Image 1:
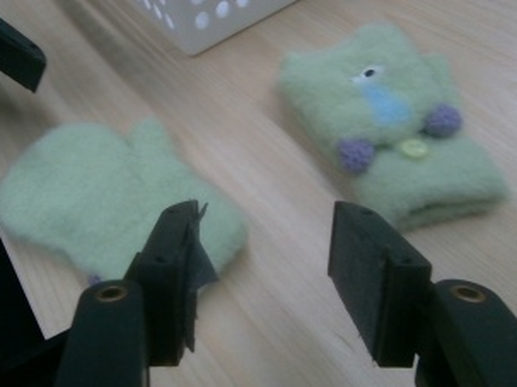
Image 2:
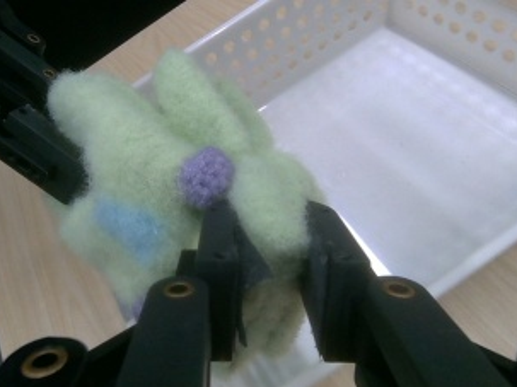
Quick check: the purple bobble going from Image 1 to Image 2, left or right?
left
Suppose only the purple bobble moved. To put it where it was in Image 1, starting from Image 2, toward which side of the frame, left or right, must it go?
right
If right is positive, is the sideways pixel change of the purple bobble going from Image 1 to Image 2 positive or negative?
negative
